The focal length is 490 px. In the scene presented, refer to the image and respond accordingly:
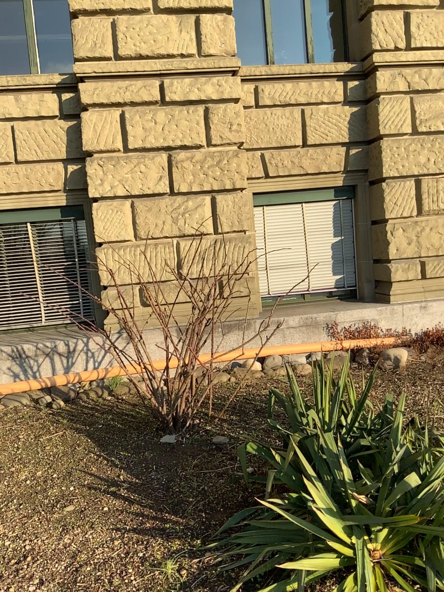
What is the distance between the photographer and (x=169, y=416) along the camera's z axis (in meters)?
3.89

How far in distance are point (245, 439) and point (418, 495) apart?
1750mm

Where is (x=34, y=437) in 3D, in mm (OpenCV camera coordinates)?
(-1488, 1179, 3918)

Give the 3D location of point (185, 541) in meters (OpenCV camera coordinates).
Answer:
(-0.18, 1.24, 2.42)

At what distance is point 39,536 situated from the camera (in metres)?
2.55

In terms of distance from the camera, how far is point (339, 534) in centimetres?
204

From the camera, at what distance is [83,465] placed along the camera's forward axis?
3342 mm

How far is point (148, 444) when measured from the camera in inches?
142

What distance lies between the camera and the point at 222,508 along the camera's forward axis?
2.70m

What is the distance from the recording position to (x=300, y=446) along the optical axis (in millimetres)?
2496

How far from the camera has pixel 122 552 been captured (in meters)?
2.38

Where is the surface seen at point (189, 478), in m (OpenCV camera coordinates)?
(-0.19, 1.17, 3.04)

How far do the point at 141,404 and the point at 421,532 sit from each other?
3030 millimetres

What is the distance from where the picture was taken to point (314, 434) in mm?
2410
